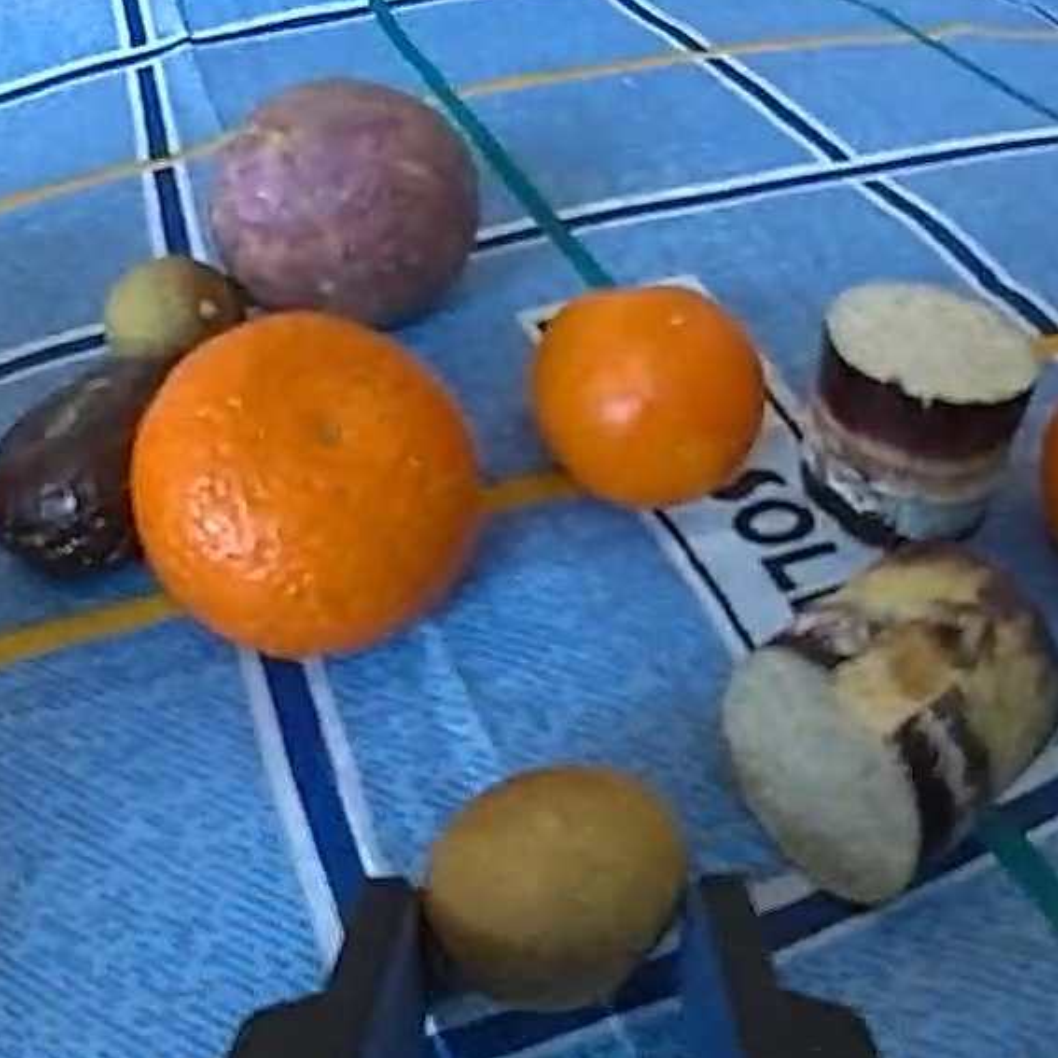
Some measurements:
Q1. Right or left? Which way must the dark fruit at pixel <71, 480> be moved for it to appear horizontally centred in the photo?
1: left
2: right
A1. 2

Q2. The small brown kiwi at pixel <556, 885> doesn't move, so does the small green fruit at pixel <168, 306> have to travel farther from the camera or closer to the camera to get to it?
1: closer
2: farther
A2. 1

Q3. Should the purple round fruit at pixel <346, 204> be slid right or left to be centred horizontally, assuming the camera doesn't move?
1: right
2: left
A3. 1

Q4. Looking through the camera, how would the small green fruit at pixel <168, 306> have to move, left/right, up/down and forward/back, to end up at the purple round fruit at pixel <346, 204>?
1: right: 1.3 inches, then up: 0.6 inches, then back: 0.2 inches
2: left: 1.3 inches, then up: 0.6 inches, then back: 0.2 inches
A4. 1

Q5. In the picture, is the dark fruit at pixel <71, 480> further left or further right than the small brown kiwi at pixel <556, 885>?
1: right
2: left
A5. 2

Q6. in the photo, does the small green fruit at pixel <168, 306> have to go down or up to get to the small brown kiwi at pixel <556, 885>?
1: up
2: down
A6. 2

